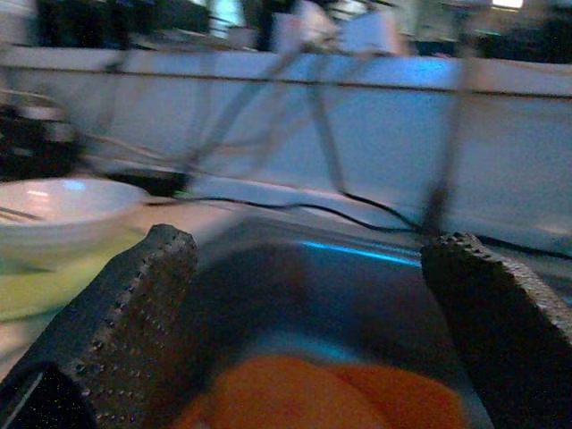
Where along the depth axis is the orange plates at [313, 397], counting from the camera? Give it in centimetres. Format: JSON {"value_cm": 35.0}
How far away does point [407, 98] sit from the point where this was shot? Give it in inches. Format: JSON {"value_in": 17.7}
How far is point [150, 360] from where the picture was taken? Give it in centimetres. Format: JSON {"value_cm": 7.2}
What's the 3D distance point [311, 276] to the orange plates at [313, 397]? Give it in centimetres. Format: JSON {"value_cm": 15.7}
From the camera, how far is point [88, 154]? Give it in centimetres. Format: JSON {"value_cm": 70.1}
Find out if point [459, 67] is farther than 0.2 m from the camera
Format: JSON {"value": true}
